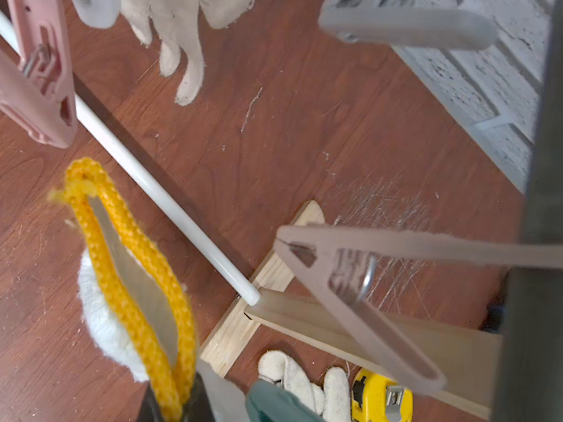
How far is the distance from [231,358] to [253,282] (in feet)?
0.224

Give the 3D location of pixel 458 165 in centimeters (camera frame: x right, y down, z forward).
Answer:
(20.4, -5.4, 52.2)

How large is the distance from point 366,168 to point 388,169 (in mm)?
31

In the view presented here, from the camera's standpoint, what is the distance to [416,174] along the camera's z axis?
48.6 cm

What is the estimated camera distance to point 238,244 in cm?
36.2

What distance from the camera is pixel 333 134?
1.398 feet

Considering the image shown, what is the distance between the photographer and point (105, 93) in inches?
11.80

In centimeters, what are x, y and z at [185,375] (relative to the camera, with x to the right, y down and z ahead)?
(-2.3, 3.6, 8.6)

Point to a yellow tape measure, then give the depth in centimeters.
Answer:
(380, 401), 39.9 centimeters

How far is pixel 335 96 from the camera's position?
43.1 cm

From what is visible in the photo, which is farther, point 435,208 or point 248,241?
point 435,208

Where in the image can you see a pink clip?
(38, 56)

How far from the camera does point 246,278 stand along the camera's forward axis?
0.365 metres

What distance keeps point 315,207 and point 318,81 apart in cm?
13.1

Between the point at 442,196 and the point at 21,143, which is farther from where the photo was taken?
the point at 442,196

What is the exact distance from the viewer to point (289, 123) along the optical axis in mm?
397

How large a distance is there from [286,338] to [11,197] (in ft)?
0.942

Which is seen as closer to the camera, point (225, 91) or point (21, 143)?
point (21, 143)

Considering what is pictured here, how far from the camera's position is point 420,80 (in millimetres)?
515
